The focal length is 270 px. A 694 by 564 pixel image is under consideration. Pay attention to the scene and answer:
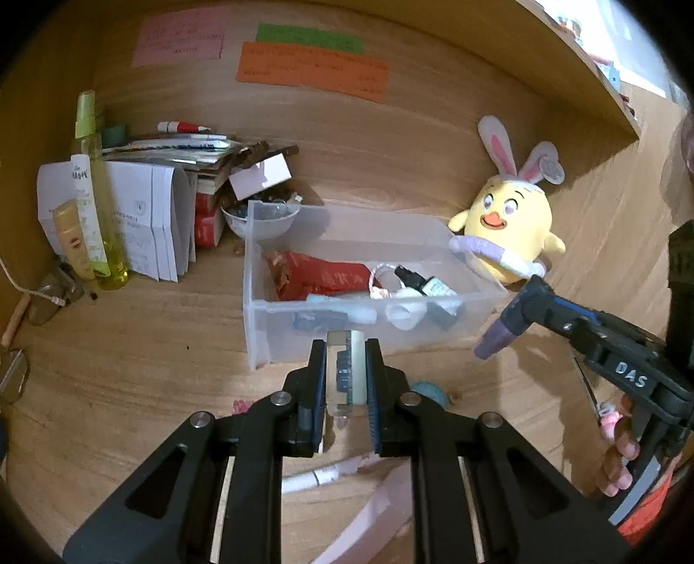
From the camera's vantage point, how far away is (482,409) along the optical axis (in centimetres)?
21.6

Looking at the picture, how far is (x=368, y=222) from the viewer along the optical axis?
1.085 ft

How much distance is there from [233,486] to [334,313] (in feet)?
0.492

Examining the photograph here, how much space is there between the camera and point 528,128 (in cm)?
35.7

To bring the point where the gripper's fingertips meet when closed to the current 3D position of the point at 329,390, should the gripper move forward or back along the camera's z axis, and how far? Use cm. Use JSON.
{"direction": "back", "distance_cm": 3.4}

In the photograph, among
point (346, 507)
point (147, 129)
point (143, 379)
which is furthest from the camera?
point (147, 129)

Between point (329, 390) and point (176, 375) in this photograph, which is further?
point (176, 375)

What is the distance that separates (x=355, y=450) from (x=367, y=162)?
0.373 metres

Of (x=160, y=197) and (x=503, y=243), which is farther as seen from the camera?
(x=503, y=243)

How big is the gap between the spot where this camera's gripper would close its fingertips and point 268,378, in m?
0.110

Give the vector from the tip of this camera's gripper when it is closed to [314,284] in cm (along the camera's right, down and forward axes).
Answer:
(-3.4, -3.0, 14.5)

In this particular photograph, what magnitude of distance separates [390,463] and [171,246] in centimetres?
28.0

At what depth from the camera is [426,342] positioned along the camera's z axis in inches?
10.55

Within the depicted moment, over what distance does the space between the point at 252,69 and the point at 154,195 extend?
219 mm

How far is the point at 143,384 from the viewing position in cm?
16.1

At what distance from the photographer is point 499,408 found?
219 millimetres

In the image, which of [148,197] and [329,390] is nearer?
[329,390]

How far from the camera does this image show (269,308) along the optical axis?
0.543 feet

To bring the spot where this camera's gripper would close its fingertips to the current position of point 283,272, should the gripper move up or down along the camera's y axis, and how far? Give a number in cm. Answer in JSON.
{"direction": "up", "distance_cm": 4.3}

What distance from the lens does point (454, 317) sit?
0.813ft

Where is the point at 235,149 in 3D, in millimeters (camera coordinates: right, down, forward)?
(-127, -149, 259)

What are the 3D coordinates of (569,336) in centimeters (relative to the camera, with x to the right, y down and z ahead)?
(14.2, 3.6, 12.4)

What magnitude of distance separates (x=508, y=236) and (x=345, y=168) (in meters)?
0.266

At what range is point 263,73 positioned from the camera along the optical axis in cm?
26.5

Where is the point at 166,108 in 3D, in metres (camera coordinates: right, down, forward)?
(-0.257, -0.245, 0.255)

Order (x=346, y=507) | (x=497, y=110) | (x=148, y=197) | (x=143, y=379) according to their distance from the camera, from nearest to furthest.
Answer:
(x=346, y=507)
(x=143, y=379)
(x=148, y=197)
(x=497, y=110)

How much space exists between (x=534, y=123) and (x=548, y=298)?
43.4 cm
